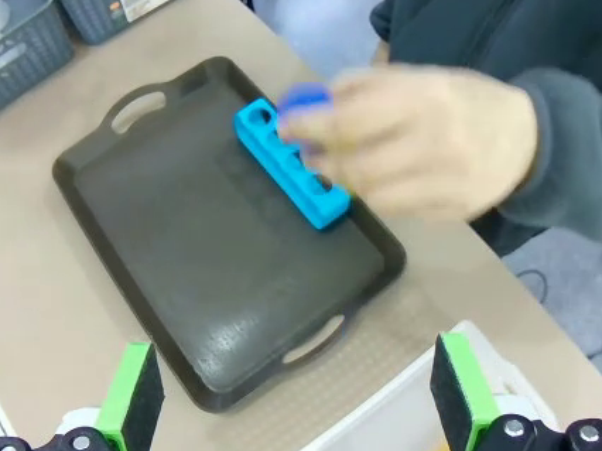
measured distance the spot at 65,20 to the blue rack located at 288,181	480 millimetres.
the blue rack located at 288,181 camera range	587 millimetres.
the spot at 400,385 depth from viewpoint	524 millimetres.
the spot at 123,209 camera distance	618 millimetres.
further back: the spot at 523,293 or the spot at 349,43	The spot at 349,43.
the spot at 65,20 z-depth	722 millimetres.
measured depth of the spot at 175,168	637 millimetres.
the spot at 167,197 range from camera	623 millimetres.
